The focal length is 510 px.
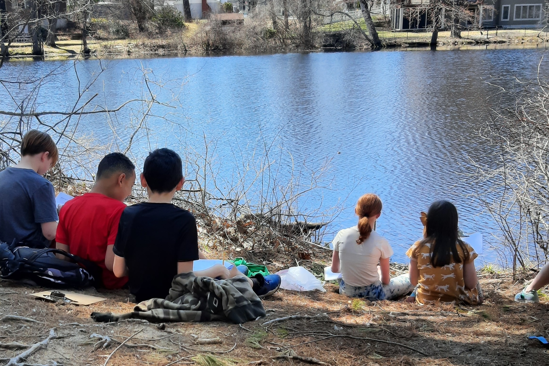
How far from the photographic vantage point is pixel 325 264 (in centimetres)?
567

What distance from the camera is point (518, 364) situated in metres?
2.30

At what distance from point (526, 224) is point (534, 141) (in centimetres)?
101

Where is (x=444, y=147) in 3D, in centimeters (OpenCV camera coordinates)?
(380, -79, 1152)

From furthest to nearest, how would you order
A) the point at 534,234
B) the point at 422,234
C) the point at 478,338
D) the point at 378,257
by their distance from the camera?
the point at 422,234 > the point at 534,234 > the point at 378,257 > the point at 478,338

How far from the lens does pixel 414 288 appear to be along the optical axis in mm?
4246

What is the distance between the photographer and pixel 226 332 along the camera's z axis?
2.48 metres

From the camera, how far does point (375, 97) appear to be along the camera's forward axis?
55.7 feet

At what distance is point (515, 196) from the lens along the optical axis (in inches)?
225

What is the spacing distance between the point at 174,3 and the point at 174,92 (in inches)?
1356

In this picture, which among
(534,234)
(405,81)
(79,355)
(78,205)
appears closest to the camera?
(79,355)

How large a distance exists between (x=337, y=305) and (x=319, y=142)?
27.7 ft

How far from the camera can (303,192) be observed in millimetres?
6520

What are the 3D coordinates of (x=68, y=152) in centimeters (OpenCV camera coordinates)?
(-311, -47, 776)

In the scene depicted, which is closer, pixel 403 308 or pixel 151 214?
pixel 151 214

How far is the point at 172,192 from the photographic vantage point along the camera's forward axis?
9.05 ft

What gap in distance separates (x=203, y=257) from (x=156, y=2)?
38.4m

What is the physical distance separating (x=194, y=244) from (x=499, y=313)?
2.00 m

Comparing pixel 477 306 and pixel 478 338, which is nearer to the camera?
pixel 478 338

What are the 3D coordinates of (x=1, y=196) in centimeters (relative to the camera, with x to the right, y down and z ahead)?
(-176, 9, 331)

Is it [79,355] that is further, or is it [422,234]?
[422,234]

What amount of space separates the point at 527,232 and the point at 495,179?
375 centimetres

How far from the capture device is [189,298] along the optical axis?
105 inches
